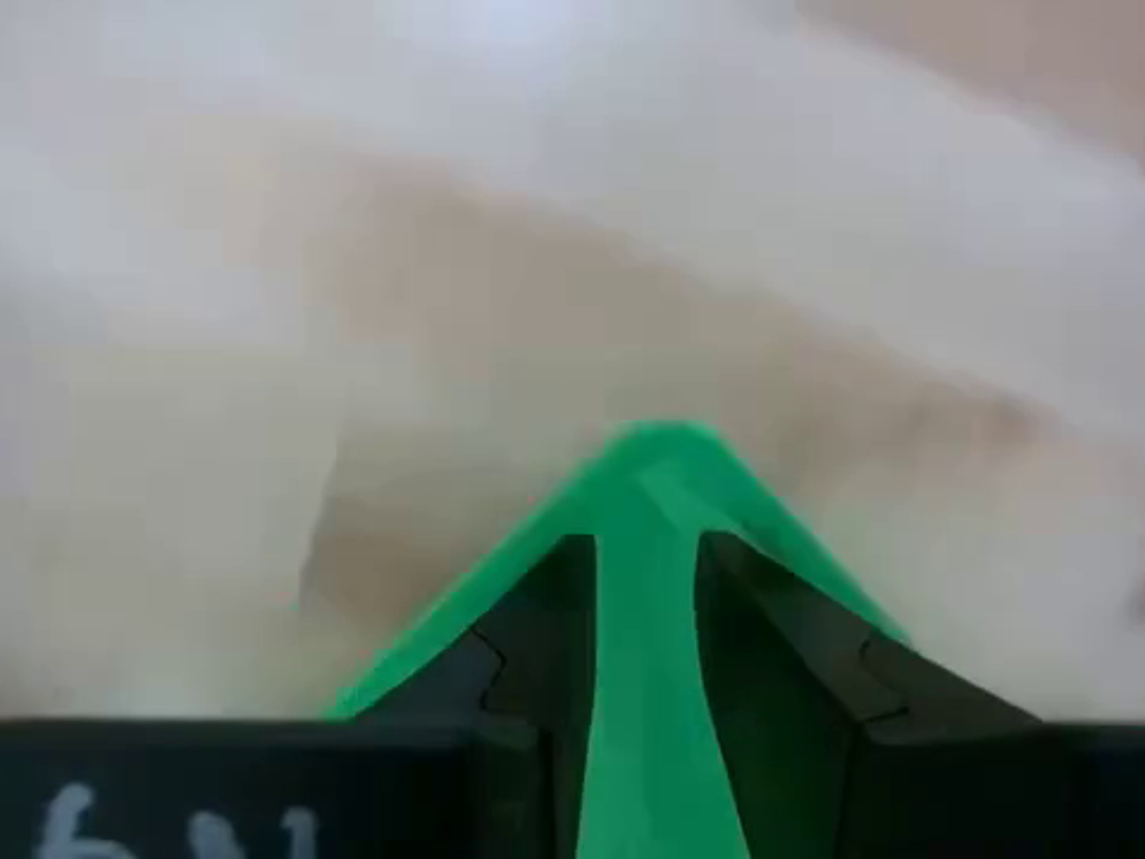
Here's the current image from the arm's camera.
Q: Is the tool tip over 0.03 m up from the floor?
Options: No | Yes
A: Yes
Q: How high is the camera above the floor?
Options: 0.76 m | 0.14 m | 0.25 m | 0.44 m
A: 0.14 m
